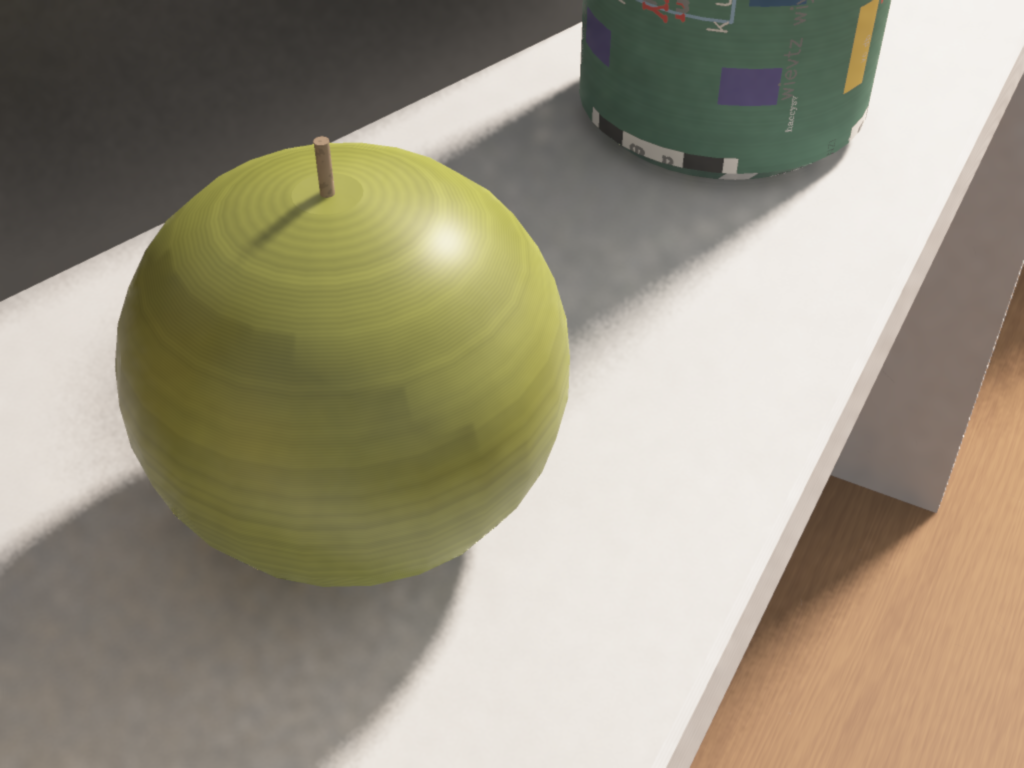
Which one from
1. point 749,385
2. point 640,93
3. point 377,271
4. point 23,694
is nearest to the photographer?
point 377,271

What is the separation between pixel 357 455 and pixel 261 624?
5.9 centimetres

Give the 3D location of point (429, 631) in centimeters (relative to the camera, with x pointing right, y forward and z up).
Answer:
(-1.5, 24.4, -4.6)

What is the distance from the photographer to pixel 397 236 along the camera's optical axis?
210mm

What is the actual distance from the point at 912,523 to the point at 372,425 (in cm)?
95.1

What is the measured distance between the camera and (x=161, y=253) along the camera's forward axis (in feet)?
0.72

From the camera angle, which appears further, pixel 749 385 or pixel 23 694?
pixel 749 385

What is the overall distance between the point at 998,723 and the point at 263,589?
82.4cm

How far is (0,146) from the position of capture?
293 millimetres

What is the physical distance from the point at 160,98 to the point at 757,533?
6.96 inches

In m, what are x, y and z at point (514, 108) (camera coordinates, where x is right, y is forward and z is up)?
(0.001, 0.377, 0.080)

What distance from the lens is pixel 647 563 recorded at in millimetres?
255

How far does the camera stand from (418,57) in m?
0.37

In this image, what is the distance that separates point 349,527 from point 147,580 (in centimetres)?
6.3

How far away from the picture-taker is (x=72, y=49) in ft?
0.96

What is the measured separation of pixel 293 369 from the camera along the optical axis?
0.20 m

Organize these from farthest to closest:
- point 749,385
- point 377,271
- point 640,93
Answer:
point 640,93 > point 749,385 > point 377,271

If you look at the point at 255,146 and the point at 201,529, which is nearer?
the point at 201,529

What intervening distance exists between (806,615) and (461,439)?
85.2cm

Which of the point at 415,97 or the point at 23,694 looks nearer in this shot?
the point at 23,694

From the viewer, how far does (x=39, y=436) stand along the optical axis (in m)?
0.28

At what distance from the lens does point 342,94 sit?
35.8cm

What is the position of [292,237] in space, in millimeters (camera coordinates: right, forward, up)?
(-35, 208, 24)
